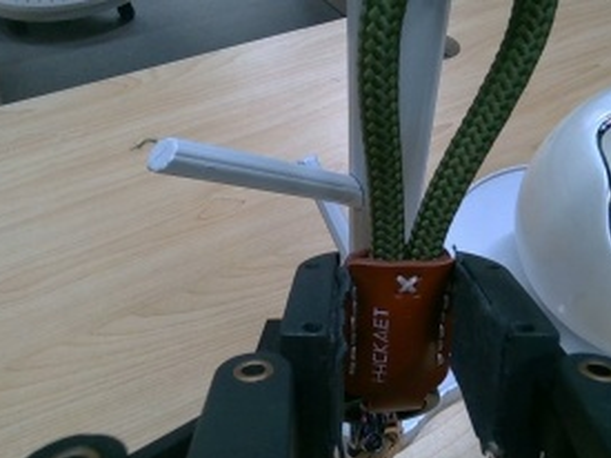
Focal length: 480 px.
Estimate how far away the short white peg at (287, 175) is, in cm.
9.0
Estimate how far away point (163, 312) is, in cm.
26.0
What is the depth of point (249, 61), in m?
0.422
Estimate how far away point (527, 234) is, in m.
0.223
